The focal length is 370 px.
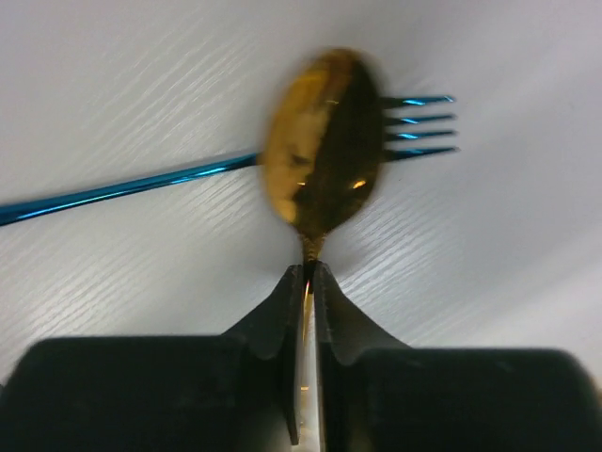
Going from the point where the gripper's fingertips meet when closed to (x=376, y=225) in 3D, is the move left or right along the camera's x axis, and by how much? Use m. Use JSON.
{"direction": "right", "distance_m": 0.026}

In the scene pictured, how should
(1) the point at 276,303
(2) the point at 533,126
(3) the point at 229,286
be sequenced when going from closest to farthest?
(1) the point at 276,303 < (2) the point at 533,126 < (3) the point at 229,286

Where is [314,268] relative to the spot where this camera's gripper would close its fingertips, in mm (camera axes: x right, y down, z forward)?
(2, -3, -12)

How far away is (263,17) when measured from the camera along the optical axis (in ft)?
0.376

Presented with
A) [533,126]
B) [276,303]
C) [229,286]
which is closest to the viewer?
[276,303]

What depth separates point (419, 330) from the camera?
157 mm

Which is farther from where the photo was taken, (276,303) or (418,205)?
(418,205)

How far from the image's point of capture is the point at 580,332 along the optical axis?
0.158 meters

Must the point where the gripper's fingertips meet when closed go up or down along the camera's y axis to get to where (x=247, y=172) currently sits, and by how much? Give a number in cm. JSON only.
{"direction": "up", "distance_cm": 3.8}

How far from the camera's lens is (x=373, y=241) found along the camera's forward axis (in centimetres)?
14.3

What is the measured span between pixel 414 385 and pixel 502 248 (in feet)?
0.432

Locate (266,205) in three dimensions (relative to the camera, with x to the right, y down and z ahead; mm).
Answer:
(-15, -8, 137)

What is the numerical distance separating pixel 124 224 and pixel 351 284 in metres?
0.092

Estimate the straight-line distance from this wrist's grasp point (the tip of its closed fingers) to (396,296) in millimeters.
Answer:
38

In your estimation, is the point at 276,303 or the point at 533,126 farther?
the point at 533,126

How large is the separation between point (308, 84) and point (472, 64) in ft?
0.179

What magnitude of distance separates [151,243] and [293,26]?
0.307 ft

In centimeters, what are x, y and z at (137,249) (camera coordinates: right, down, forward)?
(-6.6, 0.9, 14.3)

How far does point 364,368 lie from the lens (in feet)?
0.106

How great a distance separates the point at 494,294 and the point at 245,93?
12.6 centimetres

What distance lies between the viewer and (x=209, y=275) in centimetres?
14.8

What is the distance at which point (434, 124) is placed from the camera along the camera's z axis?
0.127 m

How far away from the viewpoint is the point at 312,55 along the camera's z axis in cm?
11.8

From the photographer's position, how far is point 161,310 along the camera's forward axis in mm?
154

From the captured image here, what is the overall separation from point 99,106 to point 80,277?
69 mm

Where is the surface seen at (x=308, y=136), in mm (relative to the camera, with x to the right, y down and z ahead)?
(1, -29, 119)

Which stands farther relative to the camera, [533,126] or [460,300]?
[460,300]
